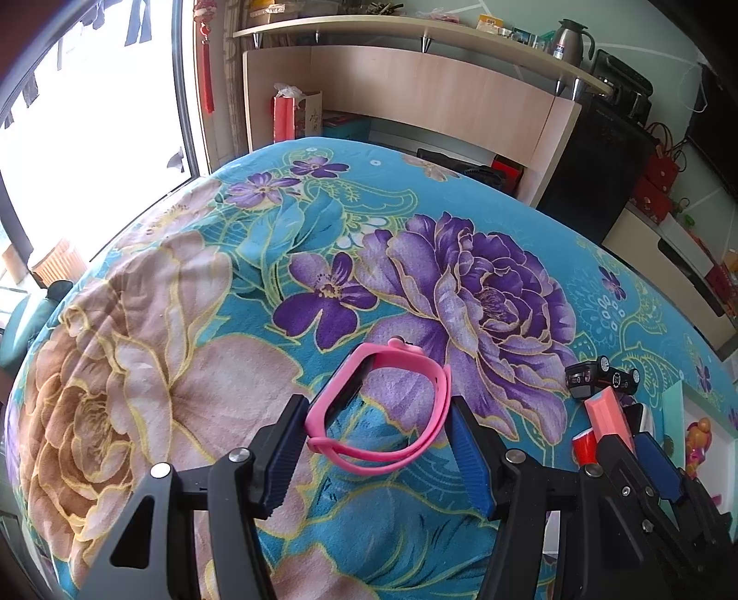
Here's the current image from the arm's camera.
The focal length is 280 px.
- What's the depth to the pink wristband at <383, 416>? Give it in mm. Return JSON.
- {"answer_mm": 143}
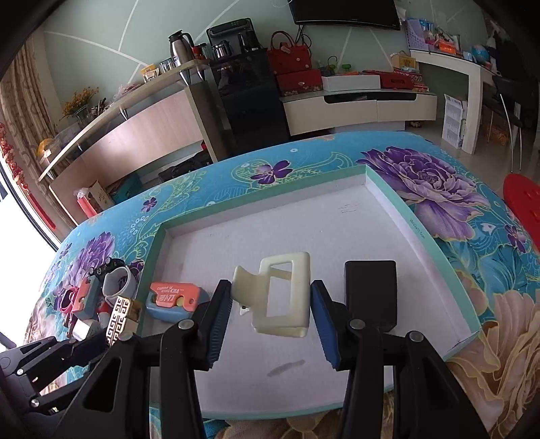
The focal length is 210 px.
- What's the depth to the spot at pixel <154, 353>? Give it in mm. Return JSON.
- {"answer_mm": 62}
